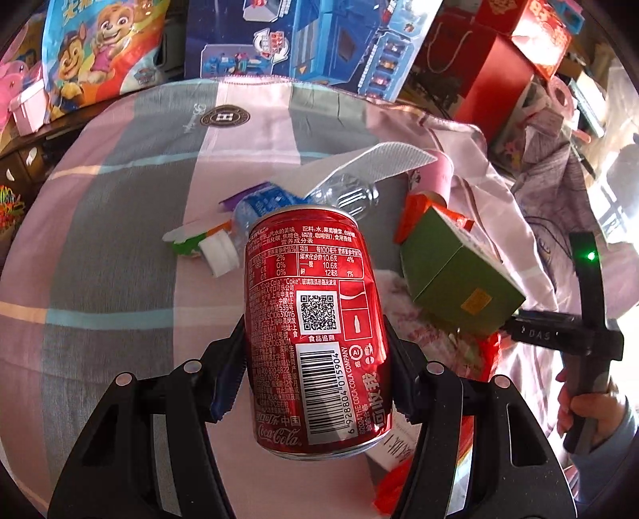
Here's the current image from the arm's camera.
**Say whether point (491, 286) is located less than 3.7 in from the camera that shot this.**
No

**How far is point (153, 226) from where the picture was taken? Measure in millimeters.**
The depth is 205 mm.

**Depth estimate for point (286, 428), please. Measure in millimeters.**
68 mm or so.

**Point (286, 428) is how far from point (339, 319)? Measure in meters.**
Just about 0.044 m.

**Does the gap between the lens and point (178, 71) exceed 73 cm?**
No

